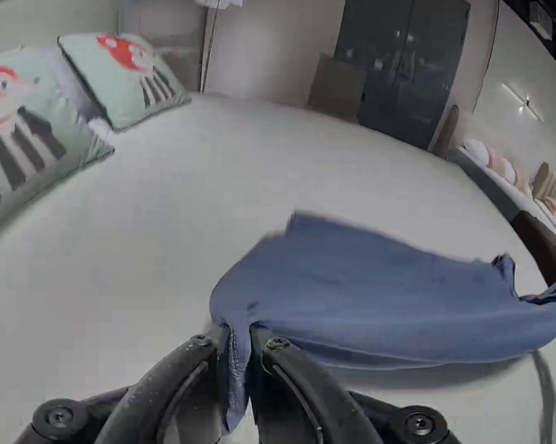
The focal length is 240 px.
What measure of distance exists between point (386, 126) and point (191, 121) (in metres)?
2.534

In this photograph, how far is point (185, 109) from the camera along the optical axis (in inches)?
29.28

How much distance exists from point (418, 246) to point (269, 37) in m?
2.460

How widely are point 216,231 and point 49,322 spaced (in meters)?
0.238

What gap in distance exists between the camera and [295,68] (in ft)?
6.952

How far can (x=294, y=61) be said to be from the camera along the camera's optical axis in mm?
2072

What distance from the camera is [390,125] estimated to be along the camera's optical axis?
2.460 m

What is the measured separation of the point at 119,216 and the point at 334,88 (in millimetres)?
1711

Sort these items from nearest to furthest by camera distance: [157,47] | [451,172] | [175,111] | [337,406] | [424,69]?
[337,406], [175,111], [451,172], [157,47], [424,69]

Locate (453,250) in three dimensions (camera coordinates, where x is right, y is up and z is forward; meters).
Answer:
(0.374, -0.055, 0.412)

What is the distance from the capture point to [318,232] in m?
0.332

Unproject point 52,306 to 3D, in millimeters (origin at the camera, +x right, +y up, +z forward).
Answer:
(-237, -91, 160)

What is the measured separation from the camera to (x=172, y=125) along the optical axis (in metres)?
0.600

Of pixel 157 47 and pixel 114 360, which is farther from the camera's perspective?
pixel 157 47

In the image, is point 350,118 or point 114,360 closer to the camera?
point 114,360

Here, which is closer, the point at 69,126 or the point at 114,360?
the point at 114,360

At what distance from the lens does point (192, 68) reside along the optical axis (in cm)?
186.0

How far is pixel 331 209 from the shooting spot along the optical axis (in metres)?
0.408

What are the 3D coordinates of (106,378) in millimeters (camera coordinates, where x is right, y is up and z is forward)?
(-144, -138, 136)

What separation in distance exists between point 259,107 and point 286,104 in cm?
165.3

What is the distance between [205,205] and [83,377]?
11.04 inches

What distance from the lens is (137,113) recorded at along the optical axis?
560mm

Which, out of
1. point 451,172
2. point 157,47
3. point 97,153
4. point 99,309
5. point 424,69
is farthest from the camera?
point 424,69
